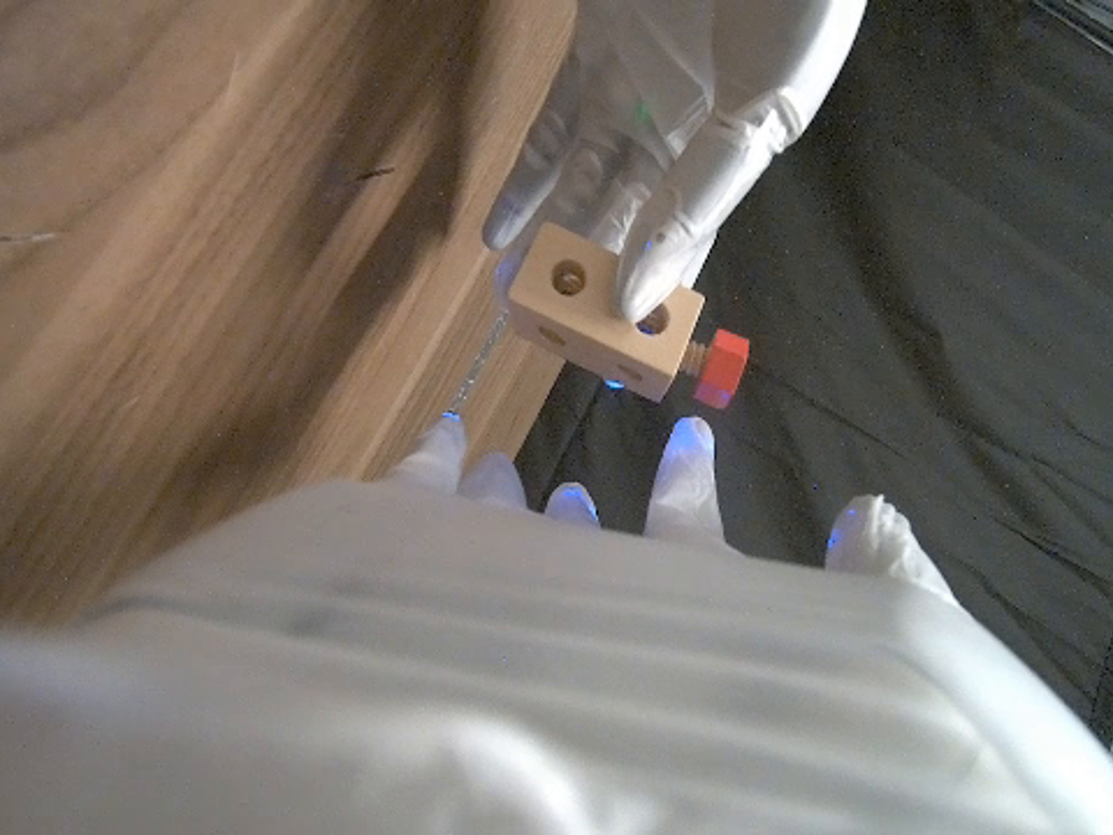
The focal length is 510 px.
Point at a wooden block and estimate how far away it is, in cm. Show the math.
Pixel: (564, 316)
Endpoints: (521, 272), (683, 351)
Apparent size = sqrt((683 - 521)**2 + (351 - 272)**2) = 180 px
Actual size ~ 6.1 cm
Depth = focal length * actual size / apparent size = 510 * 6.1 / 180 = 17.3 cm
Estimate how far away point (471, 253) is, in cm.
31.4
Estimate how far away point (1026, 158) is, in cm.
79.2
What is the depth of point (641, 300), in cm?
16.9
